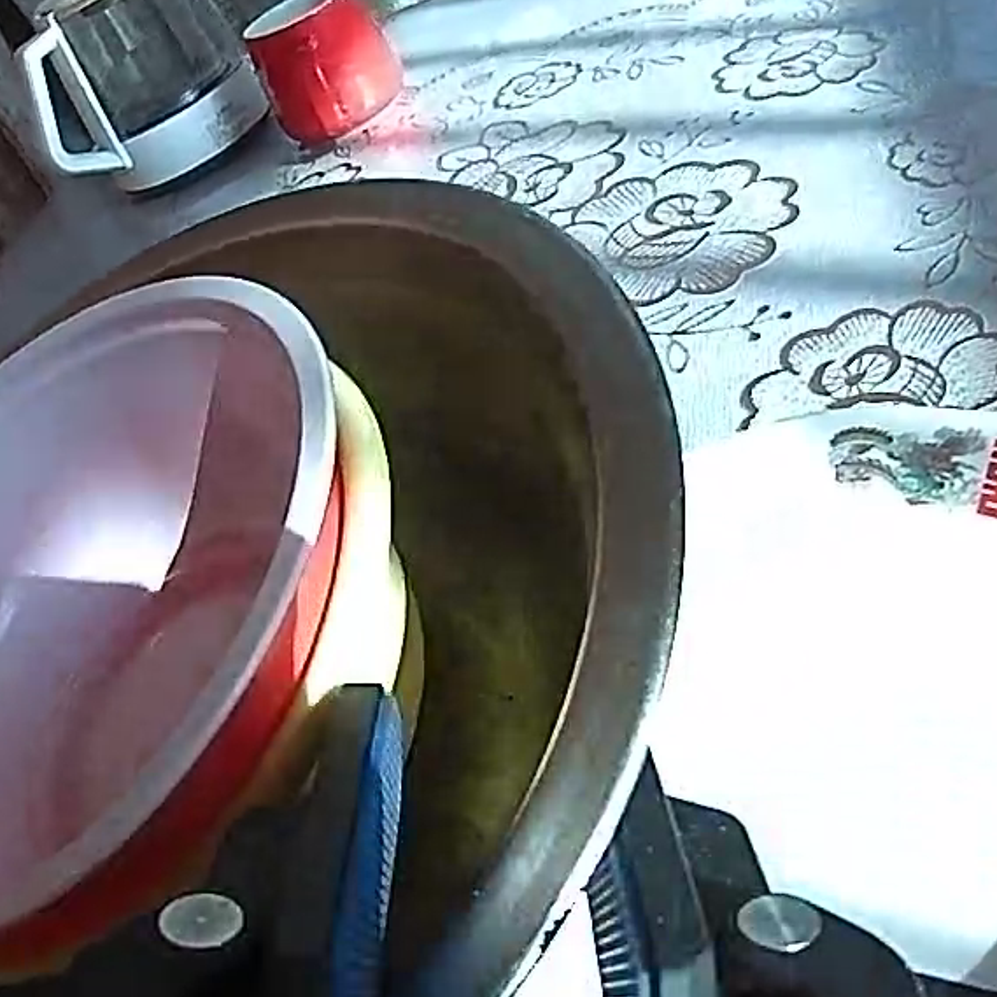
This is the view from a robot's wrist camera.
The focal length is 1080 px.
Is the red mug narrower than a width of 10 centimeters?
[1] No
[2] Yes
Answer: 2
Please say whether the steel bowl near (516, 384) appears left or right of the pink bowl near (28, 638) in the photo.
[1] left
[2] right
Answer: 2
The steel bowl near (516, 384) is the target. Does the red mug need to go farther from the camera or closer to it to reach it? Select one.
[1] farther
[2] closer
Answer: 2
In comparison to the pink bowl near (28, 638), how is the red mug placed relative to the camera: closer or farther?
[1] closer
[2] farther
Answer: 2
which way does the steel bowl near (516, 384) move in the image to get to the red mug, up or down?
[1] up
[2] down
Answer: 1
